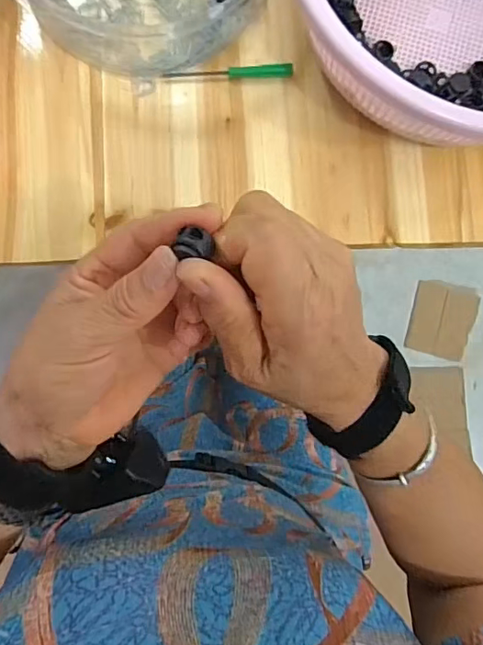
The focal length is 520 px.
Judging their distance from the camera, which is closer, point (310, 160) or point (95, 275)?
point (95, 275)

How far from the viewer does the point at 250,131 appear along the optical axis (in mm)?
394

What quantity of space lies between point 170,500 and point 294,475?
17.2cm

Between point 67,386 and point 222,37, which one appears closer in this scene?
point 67,386

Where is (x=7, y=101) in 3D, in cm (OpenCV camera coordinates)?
(-17.6, -16.6, 38.9)

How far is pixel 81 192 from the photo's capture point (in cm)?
38.5

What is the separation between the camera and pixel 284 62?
398 mm

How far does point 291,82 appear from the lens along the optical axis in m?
0.400

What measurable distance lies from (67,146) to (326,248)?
255 mm

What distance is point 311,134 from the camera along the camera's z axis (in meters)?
0.398

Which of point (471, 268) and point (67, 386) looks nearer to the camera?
point (67, 386)

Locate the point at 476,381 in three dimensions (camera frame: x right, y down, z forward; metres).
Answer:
(0.553, 0.140, 1.216)

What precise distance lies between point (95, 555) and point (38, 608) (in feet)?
0.119

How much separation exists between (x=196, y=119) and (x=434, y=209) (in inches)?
7.70

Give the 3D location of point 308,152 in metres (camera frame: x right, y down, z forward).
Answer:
(0.051, -0.131, 0.397)

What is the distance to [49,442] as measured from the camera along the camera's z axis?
10.07 inches

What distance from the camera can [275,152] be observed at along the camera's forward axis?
1.290 ft

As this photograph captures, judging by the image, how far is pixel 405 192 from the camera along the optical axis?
399 mm

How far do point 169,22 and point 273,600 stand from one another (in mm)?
400

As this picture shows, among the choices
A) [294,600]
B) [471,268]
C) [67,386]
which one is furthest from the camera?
[471,268]

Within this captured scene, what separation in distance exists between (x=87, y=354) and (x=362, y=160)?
27.4 cm

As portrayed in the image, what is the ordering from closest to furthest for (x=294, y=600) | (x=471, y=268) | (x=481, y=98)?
(x=294, y=600) < (x=481, y=98) < (x=471, y=268)

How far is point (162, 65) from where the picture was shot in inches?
15.53
